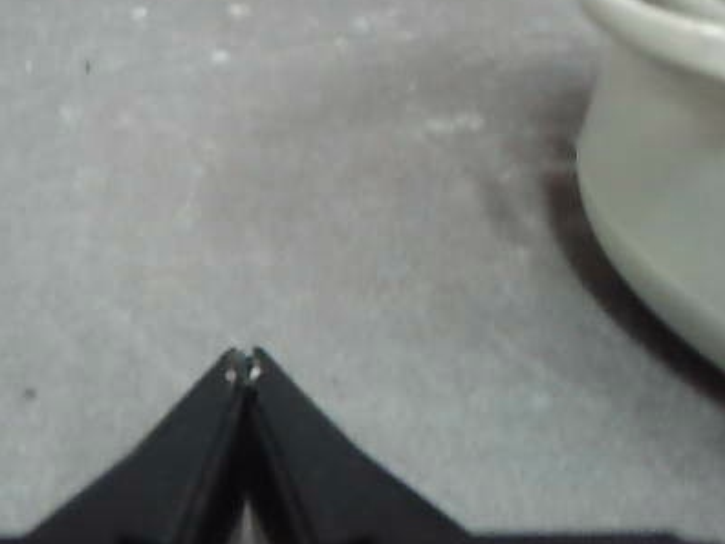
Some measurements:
**Which half of the picture (right or left) would you mask so that the pot seen at (x=696, y=151) disappears?**
right

**A person stands in front of the camera, facing it. Which of their hands, left or right, is farther from the pot seen at (x=696, y=151)?**
right

